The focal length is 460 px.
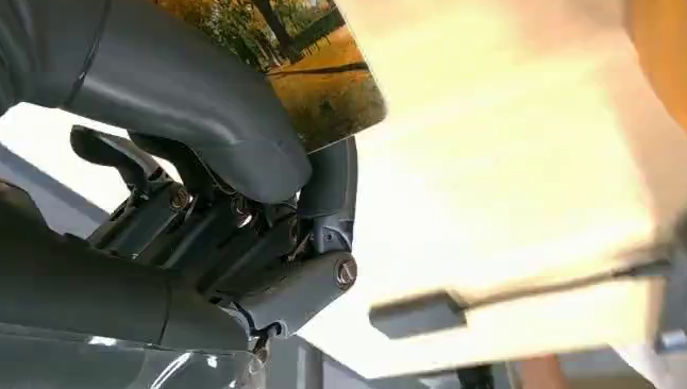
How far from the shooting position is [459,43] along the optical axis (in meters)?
0.165

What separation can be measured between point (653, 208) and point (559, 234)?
2.05 inches

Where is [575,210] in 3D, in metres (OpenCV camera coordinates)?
(0.135, 0.009, 0.276)

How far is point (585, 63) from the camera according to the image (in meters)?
0.176

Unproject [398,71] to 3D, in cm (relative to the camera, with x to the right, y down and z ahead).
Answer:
(2.1, -4.7, 17.5)

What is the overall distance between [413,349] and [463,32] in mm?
405

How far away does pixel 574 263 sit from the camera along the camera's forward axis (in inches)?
13.48

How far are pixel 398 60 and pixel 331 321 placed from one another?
12.45 inches

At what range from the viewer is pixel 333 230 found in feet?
0.432

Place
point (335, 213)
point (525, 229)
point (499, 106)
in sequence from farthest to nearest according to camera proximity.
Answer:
point (525, 229) > point (499, 106) > point (335, 213)

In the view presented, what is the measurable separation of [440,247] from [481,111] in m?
0.135

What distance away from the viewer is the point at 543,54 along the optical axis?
172 millimetres

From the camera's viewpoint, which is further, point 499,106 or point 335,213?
point 499,106

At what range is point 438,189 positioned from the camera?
250 mm

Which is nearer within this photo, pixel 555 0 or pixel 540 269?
pixel 555 0

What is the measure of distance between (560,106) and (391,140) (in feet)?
0.236

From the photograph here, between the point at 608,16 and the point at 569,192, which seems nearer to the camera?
the point at 608,16

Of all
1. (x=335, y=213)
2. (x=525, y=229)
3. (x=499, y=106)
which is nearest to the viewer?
(x=335, y=213)

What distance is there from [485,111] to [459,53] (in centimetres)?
3.6

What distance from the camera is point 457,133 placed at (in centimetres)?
20.9

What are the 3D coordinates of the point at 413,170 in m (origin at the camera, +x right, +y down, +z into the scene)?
(0.035, -0.012, 0.233)

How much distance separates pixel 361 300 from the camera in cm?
39.6

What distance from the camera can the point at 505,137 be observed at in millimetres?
214
